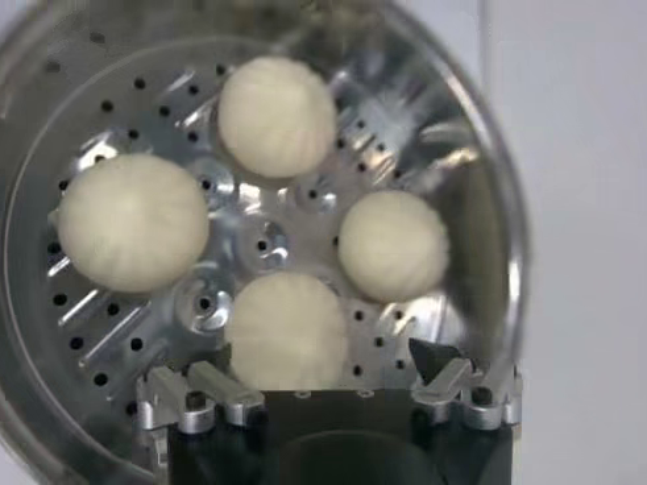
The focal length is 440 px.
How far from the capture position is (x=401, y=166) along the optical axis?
0.317 m

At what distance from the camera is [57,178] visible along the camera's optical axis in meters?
0.235

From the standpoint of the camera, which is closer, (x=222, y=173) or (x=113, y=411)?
(x=113, y=411)

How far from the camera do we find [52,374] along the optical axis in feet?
0.704

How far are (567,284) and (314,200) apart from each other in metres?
0.320

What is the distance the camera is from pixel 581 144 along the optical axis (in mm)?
470

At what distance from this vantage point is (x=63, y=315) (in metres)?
0.223

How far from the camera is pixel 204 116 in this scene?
0.907 feet

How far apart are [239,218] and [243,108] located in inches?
2.56

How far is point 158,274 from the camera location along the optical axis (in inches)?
8.43

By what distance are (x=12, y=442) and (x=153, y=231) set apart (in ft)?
0.331

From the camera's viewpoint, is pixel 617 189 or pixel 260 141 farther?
pixel 617 189

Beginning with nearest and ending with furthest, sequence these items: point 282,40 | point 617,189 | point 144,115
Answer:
point 144,115 → point 282,40 → point 617,189

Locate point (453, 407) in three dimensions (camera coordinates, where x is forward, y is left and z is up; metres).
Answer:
(0.159, -0.047, -0.060)

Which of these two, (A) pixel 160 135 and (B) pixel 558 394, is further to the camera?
(B) pixel 558 394

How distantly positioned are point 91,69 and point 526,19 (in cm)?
52.6

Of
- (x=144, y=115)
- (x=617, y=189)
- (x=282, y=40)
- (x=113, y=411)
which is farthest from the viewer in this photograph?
(x=617, y=189)

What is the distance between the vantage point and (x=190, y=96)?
0.276 metres

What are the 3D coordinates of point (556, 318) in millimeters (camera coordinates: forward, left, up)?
(464, -244, -80)

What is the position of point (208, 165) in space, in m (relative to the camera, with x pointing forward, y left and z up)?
(0.270, 0.072, 0.048)

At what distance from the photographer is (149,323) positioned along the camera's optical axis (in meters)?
0.239

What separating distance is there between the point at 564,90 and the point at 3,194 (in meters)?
0.535

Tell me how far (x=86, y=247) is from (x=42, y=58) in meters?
0.091
